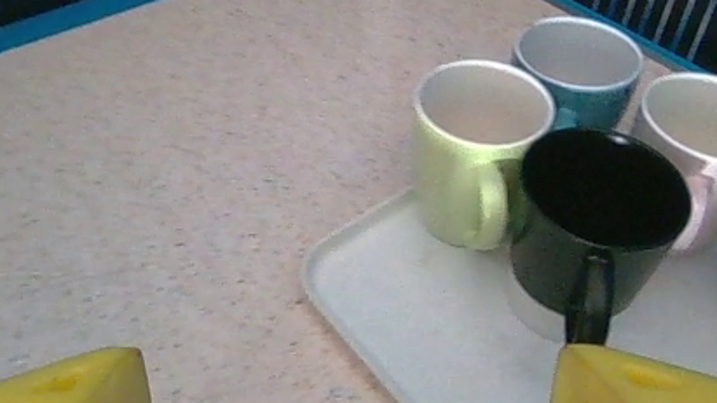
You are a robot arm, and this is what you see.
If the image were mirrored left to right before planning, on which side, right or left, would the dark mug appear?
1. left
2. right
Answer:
1
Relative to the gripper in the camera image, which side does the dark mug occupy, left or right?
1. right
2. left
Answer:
1
